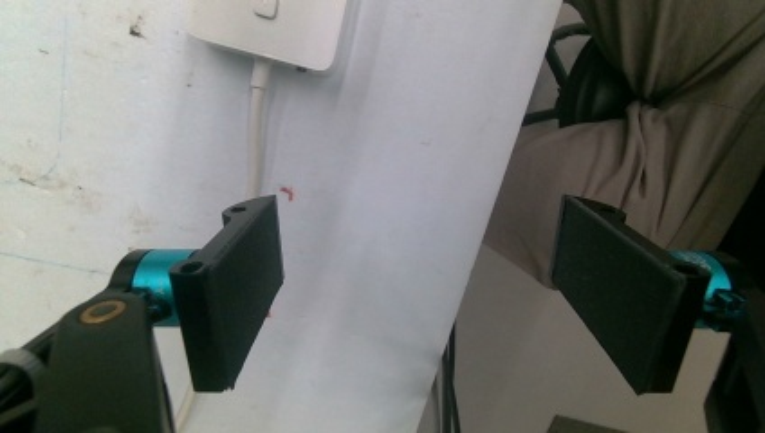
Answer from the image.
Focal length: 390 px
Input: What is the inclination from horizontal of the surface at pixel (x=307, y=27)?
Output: 2°
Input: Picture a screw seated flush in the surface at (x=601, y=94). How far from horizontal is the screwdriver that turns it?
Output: 51°
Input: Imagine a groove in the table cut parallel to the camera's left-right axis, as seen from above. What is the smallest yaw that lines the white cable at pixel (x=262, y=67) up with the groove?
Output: 80°
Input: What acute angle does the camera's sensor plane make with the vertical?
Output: 75°
